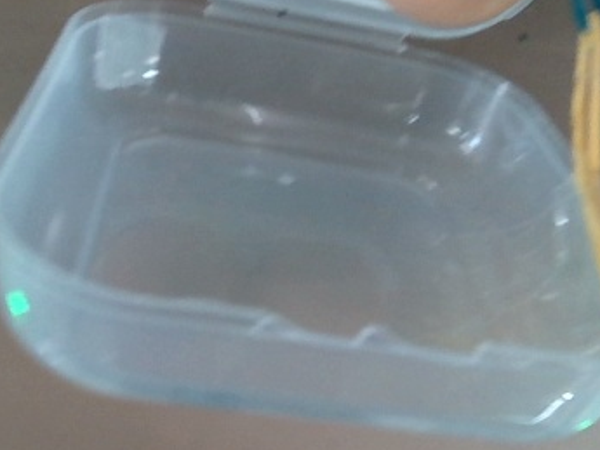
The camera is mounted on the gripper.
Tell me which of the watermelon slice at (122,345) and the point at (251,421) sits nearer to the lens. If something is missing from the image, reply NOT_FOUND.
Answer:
NOT_FOUND
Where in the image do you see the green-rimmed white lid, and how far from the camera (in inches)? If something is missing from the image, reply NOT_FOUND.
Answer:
NOT_FOUND
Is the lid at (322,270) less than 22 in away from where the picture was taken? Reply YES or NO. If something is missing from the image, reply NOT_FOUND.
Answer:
YES
